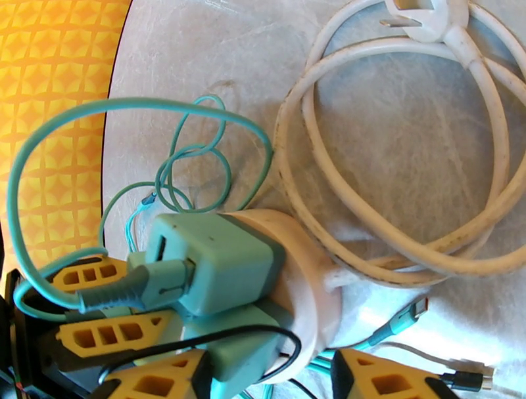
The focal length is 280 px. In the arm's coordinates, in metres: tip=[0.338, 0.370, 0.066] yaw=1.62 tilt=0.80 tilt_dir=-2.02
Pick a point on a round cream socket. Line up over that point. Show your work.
Round cream socket: pixel (306, 275)
Going straight down, the gripper lands at: (327, 319)
Gap right in the picture: about -0.008 m
Gap up in the picture: about 0.020 m
Picture right, in the arm's axes = (cos(yaw), sin(yaw)) = (cos(1.62), sin(1.62)) = (-0.049, 0.999)
Picture up, in the arm's axes = (-sin(yaw), cos(yaw)) = (-0.999, -0.049)
Move = gap right * picture right + gap up * picture up = -0.008 * (-0.049, 0.999) + 0.020 * (-0.999, -0.049) = (-0.020, -0.009) m
Goal = tip + move = (0.338, 0.370) + (-0.020, -0.009) = (0.318, 0.361) m
Length of the move = sqrt((-0.020)^2 + (-0.009)^2) = 0.022 m
Already lined up (within 0.02 m)? 0.022 >= 0.02, so no
